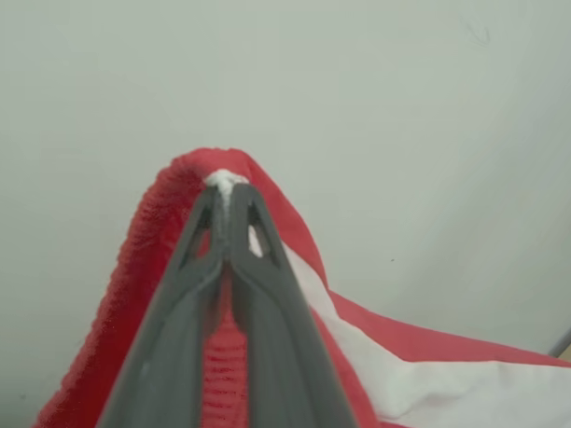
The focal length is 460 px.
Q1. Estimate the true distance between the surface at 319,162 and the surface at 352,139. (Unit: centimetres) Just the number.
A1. 4.8

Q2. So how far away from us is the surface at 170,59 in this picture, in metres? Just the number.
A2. 0.365

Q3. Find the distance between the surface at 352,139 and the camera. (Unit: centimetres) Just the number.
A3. 52.6

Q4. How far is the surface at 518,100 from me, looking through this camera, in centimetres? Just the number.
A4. 65.4

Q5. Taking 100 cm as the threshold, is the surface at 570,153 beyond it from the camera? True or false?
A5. False.

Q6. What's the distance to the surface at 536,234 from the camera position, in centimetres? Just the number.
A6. 87.6

